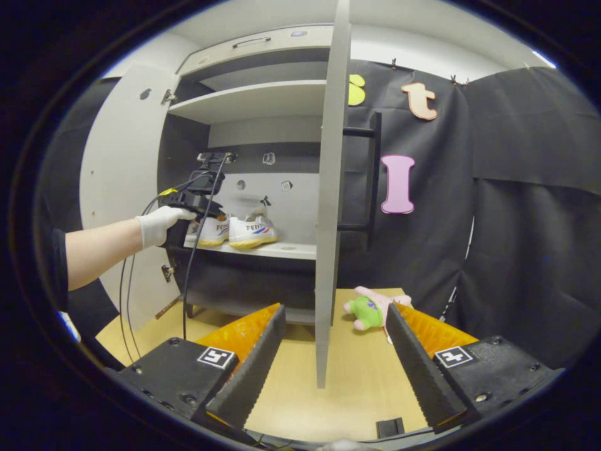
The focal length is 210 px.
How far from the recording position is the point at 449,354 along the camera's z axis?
0.171 feet

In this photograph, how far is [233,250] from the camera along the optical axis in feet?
1.530

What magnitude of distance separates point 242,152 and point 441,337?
2.568ft

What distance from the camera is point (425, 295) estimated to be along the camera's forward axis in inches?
37.40

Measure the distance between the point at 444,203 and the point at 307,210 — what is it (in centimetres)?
68.3

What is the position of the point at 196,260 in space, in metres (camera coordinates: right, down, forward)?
(-0.402, 0.144, 0.688)

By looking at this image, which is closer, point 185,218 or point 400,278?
point 185,218

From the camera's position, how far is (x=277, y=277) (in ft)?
2.293

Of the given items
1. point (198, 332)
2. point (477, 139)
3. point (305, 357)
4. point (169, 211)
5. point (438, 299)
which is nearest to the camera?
point (169, 211)

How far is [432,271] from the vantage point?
0.903 metres

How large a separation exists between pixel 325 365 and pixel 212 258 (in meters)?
0.719

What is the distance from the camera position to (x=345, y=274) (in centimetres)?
98.0

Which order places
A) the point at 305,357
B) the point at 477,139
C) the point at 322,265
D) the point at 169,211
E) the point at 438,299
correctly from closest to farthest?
the point at 322,265, the point at 169,211, the point at 305,357, the point at 477,139, the point at 438,299

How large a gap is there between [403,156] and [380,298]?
713 millimetres

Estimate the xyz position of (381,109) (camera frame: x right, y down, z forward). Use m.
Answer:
(0.362, -0.642, 0.765)

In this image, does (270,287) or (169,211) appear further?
(270,287)

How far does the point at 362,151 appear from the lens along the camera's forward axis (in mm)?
836

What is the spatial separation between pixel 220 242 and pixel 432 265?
101.4 cm

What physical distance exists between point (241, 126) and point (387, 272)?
1028mm

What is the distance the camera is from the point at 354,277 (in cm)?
98.1

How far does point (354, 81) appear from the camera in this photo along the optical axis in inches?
29.96

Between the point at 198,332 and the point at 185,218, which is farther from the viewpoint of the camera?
the point at 198,332

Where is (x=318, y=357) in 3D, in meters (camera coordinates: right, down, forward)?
(0.015, 0.188, 0.202)
